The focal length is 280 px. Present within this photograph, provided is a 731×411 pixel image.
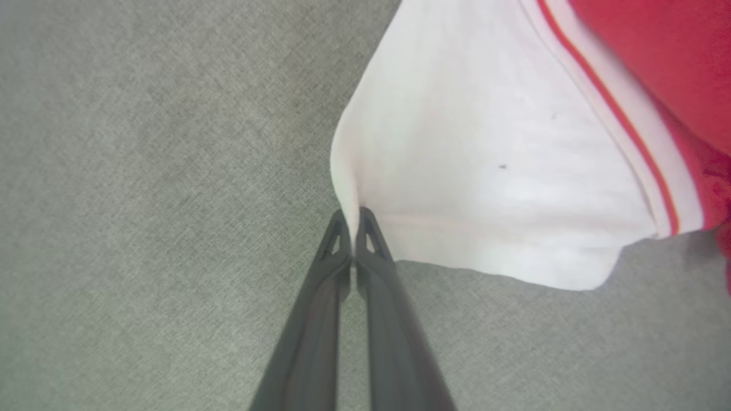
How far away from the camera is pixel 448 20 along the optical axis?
0.355ft

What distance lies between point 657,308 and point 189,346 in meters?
0.23

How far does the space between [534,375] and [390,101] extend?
5.93 inches

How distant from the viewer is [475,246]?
12.3 centimetres

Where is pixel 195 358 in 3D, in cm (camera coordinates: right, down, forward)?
(-8.4, 8.2, 13.7)

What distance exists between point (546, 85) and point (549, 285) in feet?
0.29

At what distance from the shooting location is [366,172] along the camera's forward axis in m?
0.12

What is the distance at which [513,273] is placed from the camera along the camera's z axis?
12.5 centimetres

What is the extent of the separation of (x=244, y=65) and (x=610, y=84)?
15.1 centimetres

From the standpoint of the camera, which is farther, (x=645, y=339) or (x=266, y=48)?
(x=645, y=339)

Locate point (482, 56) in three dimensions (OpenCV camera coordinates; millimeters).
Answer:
(48, -56, 111)

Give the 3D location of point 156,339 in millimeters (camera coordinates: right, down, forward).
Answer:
(-103, 72, 136)

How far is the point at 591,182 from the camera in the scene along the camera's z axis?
0.375 feet

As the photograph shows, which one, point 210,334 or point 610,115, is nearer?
point 610,115

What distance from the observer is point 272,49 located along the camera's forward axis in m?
0.11

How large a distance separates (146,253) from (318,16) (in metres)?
0.13

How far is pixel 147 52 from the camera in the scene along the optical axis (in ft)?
0.38

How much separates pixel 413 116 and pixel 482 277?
0.256 feet

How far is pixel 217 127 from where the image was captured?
118 millimetres

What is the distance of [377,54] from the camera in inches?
4.37
